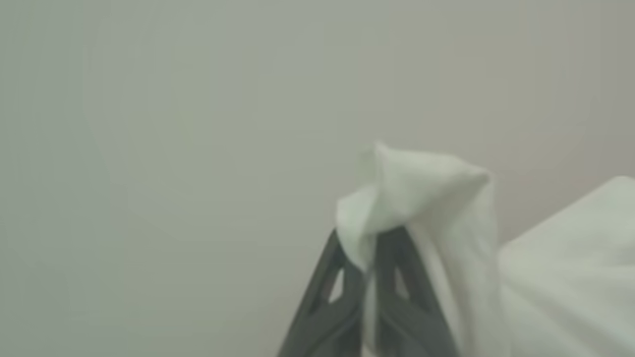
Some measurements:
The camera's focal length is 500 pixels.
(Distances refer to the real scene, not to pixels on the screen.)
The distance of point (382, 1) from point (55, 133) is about 20.7 cm.
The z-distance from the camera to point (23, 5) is 30.2 cm.
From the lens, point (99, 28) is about 30.6 cm away.
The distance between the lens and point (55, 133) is 30.8 cm.
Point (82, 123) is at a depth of 30.9 cm.
